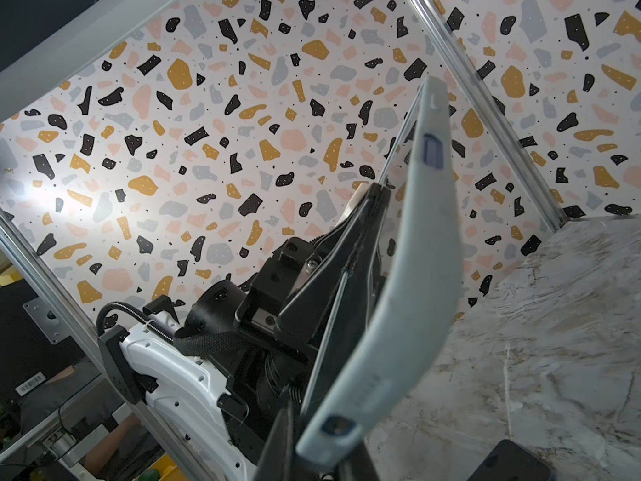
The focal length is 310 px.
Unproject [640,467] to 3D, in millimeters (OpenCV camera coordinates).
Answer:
(310, 207, 303)

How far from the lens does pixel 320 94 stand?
2.470ft

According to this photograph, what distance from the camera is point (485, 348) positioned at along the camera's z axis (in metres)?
0.57

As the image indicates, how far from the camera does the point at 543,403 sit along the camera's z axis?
415mm

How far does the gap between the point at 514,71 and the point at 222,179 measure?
677mm

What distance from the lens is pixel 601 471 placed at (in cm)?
31.8

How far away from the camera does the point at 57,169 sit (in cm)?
67.7

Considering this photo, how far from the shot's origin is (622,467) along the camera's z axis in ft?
1.02

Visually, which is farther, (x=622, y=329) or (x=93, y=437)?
(x=93, y=437)

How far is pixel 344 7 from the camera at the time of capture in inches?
29.69

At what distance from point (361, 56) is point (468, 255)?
0.53m

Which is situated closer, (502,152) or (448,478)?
(448,478)

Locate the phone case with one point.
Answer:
(410, 285)

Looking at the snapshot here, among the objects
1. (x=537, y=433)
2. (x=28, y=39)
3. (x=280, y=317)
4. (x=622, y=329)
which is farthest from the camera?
(x=28, y=39)

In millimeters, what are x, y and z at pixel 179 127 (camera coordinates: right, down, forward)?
(-327, -246, 717)

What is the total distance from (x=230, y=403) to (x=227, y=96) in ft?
2.18

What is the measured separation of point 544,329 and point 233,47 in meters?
0.84

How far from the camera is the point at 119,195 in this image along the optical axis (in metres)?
0.69
